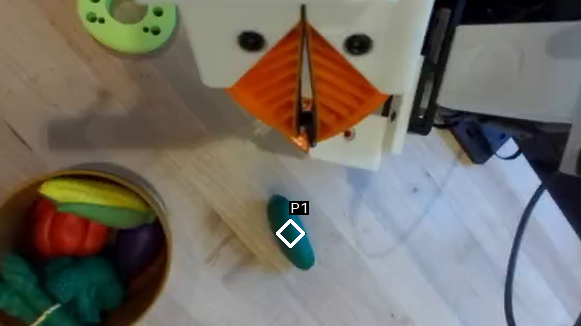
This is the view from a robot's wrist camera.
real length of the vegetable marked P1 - 9.0 centimeters.
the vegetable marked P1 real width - 3.2 centimeters.
